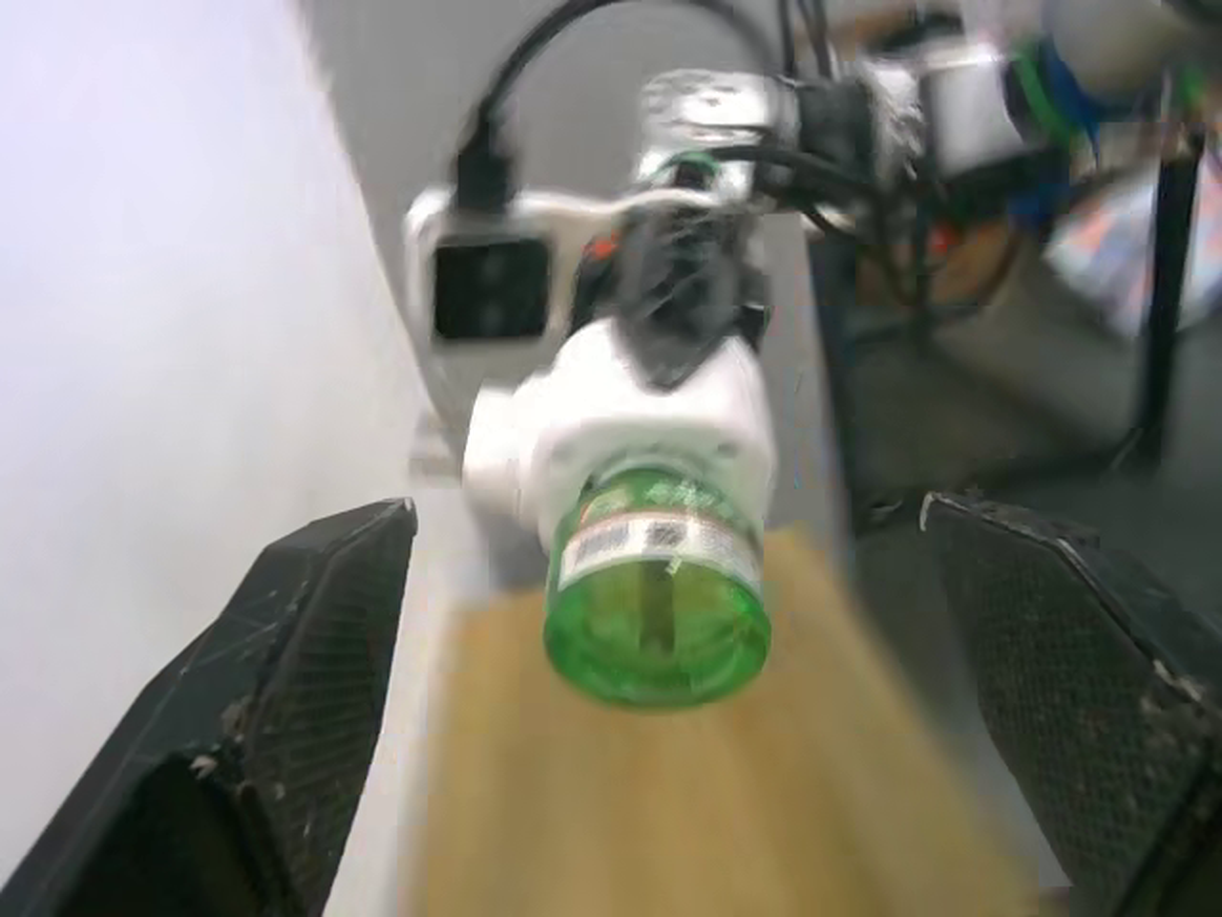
What gripper opening do I need for the green bottle located at (676, 545)? -> 37 millimetres
Depth estimate for the green bottle located at (676, 545), please. -> 130 millimetres
